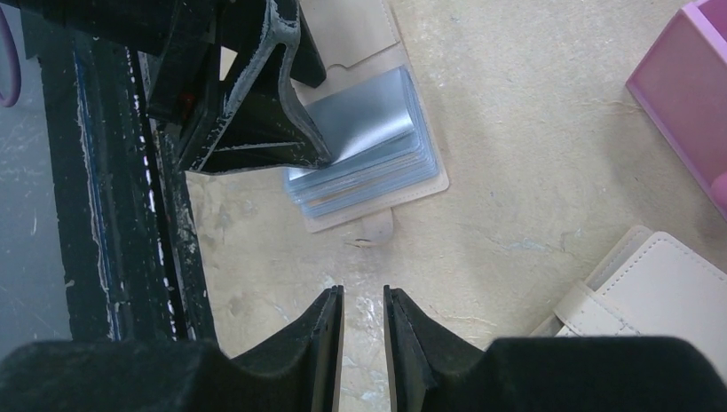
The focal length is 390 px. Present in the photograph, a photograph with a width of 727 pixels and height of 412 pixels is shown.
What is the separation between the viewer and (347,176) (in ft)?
0.787

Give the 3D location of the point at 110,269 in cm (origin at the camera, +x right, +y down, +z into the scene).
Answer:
(-22.0, 5.5, 33.5)

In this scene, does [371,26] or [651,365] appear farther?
[371,26]

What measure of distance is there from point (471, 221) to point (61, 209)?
1.212 feet

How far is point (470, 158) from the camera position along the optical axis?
0.242m

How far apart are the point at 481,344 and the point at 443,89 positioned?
0.163m

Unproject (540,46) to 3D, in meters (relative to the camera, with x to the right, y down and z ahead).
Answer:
(0.108, -0.098, 0.234)

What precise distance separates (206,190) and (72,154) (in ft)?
0.517

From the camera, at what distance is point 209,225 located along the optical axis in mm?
309

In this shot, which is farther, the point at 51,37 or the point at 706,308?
the point at 51,37

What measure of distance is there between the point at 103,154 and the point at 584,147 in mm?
387

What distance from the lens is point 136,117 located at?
0.343 meters

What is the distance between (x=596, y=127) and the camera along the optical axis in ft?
0.720

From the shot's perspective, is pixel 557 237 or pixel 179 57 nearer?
pixel 179 57

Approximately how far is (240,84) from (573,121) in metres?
0.187

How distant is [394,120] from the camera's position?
23.0 centimetres

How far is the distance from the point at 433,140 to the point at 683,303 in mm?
155

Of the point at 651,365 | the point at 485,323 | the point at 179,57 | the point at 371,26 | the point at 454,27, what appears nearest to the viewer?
the point at 651,365

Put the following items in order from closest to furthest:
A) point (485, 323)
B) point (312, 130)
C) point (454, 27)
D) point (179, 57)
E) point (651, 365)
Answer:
point (651, 365) < point (179, 57) < point (312, 130) < point (485, 323) < point (454, 27)

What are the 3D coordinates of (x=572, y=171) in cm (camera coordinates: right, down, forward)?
(12.2, -2.0, 22.2)

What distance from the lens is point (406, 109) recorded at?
228 millimetres

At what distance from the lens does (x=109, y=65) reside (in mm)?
359

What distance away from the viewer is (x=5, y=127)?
39.8 cm
